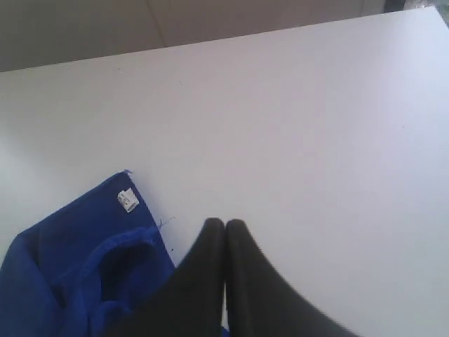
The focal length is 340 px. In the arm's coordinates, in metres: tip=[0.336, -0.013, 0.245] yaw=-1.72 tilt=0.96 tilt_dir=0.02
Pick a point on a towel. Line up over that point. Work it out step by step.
Towel: pixel (76, 253)
Spot straight below the gripper: (276, 335)
Offset right in the image ≈ -0.215 m
Offset up in the image ≈ 0.084 m
Image right, in the arm's axes = (cos(yaw), sin(yaw)) = (cos(-1.72), sin(-1.72)) = (-0.149, -0.989)
Image up, in the arm's axes = (-sin(yaw), cos(yaw)) = (0.989, -0.149)
Move = offset right · image right + offset up · image up = -0.215 · (-0.149, -0.989) + 0.084 · (0.989, -0.149) = (0.115, 0.200) m
New position = tip + move = (0.336, -0.013) + (0.115, 0.200) = (0.451, 0.187) m
Distance to move = √(0.115² + 0.200²) = 0.231 m
Lined up before the move (within 0.02 m)? 0.231 ≥ 0.02, so no
